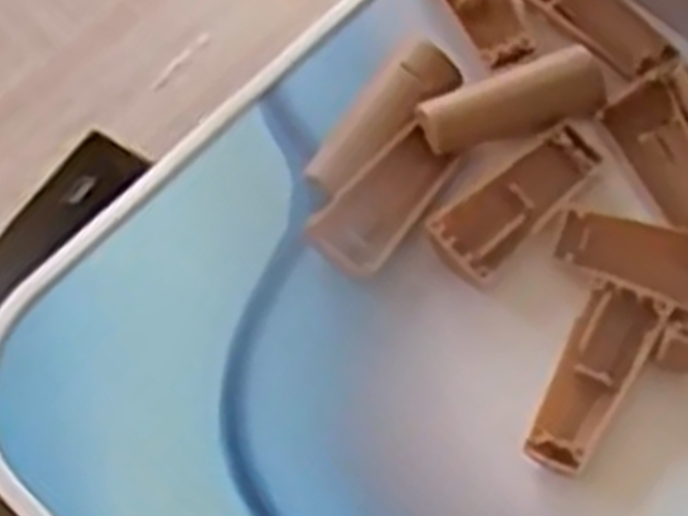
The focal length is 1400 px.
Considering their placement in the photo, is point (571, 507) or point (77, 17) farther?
point (77, 17)

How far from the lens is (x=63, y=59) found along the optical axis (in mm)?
1070

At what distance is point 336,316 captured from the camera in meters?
0.363

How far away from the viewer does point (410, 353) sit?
1.178ft

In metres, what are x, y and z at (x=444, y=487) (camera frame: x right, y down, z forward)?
(0.025, 0.057, 0.347)

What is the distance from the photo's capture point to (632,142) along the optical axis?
375 millimetres

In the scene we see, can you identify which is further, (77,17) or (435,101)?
(77,17)

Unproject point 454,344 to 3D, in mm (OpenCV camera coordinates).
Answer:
(28, 22, 359)

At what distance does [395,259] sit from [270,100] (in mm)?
61

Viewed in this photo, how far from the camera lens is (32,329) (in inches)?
14.73

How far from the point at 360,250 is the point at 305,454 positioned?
2.21 inches

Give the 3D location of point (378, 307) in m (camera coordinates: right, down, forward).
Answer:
(0.009, 0.013, 0.363)

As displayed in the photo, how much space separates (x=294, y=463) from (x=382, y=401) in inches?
1.07

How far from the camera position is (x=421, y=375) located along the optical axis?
357 mm

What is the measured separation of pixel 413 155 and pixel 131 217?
0.256 feet

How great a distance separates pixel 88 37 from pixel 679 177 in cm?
77.3

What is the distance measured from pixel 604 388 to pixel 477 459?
0.036 m

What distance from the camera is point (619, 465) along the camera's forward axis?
34.4 centimetres

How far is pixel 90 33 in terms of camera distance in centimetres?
107.8

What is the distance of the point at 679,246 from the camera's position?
356mm
